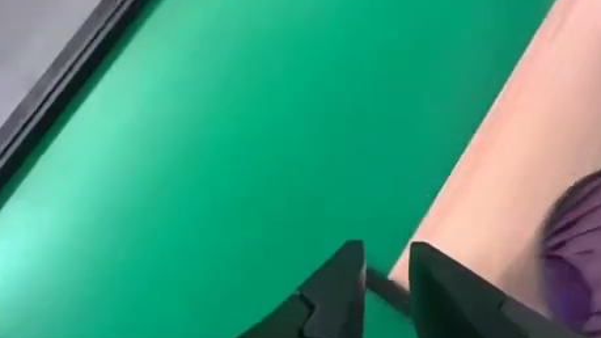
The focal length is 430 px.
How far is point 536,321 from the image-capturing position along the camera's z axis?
0.196 ft

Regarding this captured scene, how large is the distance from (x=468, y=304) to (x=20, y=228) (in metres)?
0.523

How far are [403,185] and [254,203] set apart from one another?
0.146 m

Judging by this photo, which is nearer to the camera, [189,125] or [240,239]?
[240,239]

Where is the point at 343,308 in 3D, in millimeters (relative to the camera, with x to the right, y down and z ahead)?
(7, 22, 67)

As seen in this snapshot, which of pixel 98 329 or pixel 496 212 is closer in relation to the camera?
pixel 496 212

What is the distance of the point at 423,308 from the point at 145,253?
0.390 meters

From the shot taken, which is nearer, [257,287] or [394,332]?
[394,332]

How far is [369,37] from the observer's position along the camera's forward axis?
1.502 feet

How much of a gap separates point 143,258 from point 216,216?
8.2 centimetres

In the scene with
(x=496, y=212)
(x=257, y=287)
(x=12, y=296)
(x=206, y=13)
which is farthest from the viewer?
(x=206, y=13)

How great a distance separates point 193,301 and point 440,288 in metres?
0.366

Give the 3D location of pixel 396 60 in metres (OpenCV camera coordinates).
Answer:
(0.101, -0.113, 0.440)

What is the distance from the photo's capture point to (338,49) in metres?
0.462

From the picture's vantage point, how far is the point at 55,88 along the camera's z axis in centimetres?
51.9

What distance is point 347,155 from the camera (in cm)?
41.7

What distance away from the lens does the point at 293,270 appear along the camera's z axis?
0.391 metres

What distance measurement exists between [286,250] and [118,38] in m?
0.337

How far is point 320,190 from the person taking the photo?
0.412 meters

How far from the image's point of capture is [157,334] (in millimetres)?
402

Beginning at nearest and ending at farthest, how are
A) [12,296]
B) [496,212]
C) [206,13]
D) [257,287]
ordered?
[496,212], [257,287], [12,296], [206,13]

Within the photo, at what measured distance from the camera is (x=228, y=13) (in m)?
0.513

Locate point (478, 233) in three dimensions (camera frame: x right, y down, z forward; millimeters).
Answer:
(140, 51, 318)
